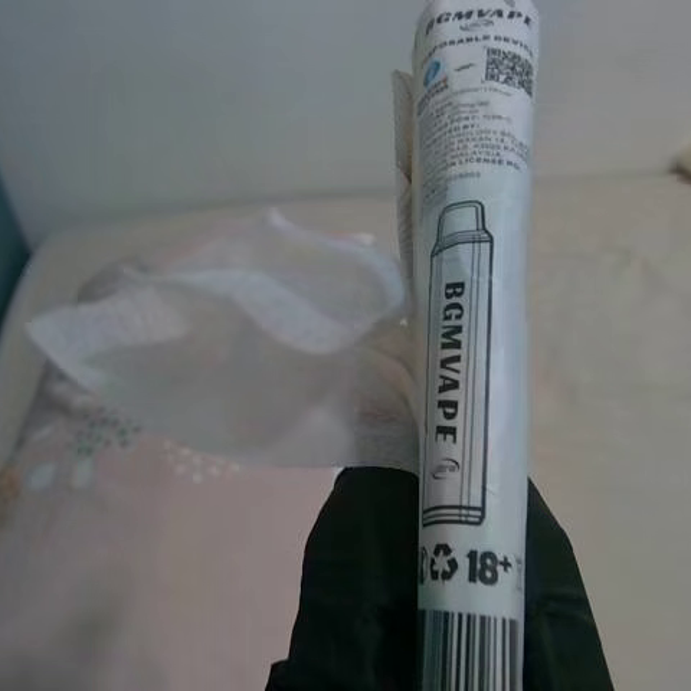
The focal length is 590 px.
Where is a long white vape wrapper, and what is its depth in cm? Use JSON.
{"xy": [470, 288], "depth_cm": 7.3}
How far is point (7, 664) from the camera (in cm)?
31.5
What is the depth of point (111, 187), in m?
0.91
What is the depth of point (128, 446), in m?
0.41
